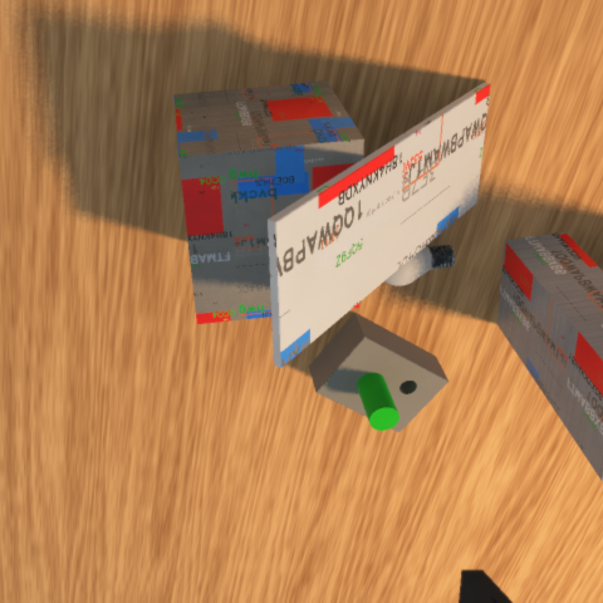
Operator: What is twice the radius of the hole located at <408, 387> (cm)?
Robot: 1.4
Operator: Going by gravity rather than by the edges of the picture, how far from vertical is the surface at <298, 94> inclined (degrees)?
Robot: 0
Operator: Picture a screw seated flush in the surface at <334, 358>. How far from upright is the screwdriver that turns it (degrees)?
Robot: 89
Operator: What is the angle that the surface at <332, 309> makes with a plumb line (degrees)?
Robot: 45
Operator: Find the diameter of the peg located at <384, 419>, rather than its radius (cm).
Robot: 2.2
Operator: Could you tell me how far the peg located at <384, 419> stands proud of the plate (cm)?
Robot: 4.1
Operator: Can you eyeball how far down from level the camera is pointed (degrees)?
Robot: 56
